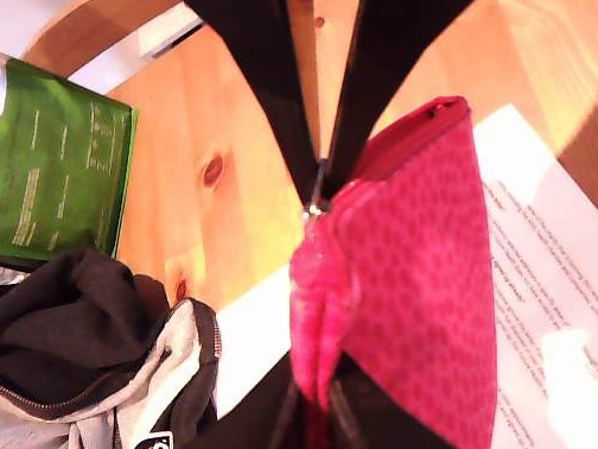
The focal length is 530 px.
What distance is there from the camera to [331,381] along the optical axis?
0.347 ft

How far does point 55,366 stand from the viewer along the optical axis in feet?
1.399

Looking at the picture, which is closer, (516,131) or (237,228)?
(516,131)

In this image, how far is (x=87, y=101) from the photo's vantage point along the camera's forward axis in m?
0.508

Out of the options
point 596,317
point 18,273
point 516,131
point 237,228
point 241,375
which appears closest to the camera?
point 596,317

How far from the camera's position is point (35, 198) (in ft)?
1.488

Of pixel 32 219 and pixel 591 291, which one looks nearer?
pixel 591 291

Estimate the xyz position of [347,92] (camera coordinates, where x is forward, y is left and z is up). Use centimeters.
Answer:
(13.4, -1.2, 3.3)

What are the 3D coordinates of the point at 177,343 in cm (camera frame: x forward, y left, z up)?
(42.5, 9.7, -9.5)

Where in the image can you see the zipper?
(316, 204)

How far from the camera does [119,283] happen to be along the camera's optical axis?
42.3 cm

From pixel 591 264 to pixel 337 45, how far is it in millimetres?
252

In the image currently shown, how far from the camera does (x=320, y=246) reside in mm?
114

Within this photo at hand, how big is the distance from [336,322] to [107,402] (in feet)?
1.275

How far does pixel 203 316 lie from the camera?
432mm

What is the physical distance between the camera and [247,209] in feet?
1.469

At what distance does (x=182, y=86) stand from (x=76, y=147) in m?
0.116

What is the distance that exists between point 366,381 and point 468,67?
31.8 cm
